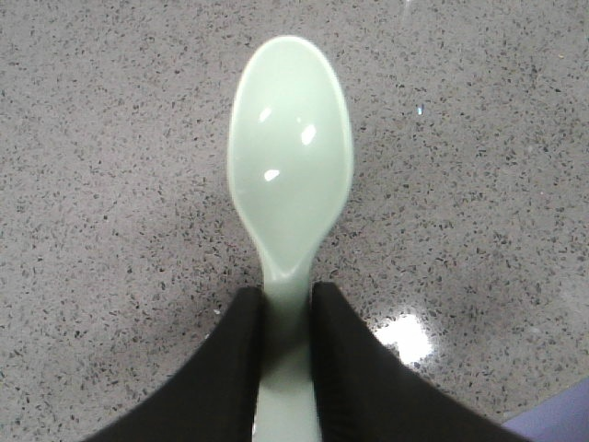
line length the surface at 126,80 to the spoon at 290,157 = 19.8 cm
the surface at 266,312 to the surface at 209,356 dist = 3.0 cm
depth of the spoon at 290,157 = 11.2 cm
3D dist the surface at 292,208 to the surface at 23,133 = 22.3 cm
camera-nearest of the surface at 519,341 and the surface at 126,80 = the surface at 519,341
